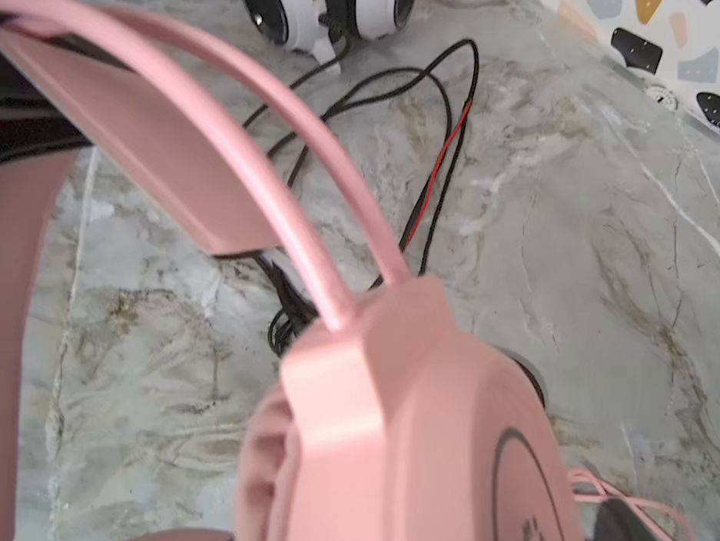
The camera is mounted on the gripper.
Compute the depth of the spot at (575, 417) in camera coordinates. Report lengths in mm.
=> 356 millimetres
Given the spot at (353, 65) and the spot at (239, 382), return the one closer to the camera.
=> the spot at (239, 382)
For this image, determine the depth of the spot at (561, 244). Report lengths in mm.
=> 408 millimetres
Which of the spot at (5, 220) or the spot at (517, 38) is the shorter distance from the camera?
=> the spot at (5, 220)
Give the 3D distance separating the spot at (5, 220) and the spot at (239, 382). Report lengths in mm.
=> 213 millimetres
